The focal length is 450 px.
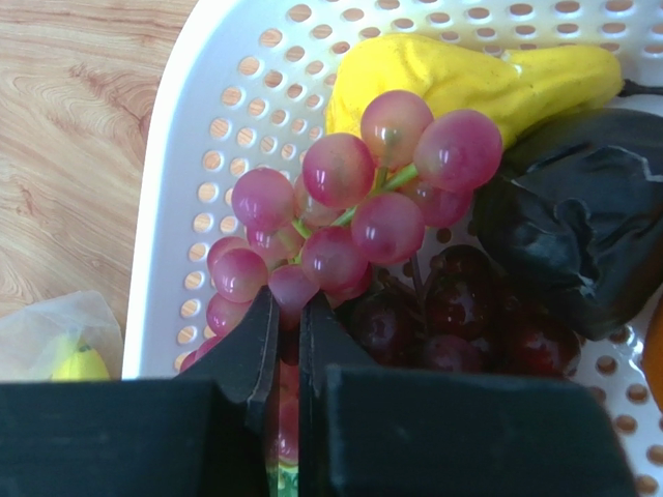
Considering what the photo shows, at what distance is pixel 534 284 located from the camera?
12.7 centimetres

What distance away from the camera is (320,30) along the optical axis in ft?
0.482

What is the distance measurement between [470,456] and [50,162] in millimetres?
383

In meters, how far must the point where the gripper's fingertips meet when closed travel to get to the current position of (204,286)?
0.040

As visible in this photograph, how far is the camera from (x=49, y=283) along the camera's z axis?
0.345m

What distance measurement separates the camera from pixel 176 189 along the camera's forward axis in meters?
0.149

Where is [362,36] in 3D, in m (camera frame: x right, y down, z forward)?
(0.010, -0.070, 0.148)

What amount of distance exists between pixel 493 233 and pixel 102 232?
0.272 metres

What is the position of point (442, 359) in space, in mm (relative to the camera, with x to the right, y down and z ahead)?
(33, 33, 138)

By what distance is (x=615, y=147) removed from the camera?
11.7 centimetres

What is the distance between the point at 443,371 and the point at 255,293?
0.062 meters

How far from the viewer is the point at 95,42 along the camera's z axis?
0.287 m

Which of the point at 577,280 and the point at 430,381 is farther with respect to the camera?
the point at 577,280

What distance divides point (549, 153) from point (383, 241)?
0.053m

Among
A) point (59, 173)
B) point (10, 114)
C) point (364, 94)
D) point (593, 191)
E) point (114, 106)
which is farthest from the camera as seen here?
point (10, 114)

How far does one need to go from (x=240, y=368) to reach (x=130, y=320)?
98mm

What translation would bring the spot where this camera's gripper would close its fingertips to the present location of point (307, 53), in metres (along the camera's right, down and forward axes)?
(0.007, -0.083, 0.002)

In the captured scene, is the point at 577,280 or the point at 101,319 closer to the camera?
the point at 577,280

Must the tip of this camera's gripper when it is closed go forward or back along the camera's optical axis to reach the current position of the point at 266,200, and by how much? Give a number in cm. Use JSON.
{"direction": "back", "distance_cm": 2.8}

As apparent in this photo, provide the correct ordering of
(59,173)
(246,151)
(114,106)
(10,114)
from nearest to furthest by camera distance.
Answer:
(246,151) → (114,106) → (59,173) → (10,114)

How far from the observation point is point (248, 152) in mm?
164

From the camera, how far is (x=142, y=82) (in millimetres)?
268

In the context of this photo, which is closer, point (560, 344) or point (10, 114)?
point (560, 344)

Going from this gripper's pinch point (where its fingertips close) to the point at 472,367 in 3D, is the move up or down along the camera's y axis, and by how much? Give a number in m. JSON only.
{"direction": "down", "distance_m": 0.019}

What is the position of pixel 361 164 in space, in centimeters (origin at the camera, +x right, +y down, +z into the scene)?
(0.7, -2.1, 11.3)

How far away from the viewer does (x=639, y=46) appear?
0.435 ft
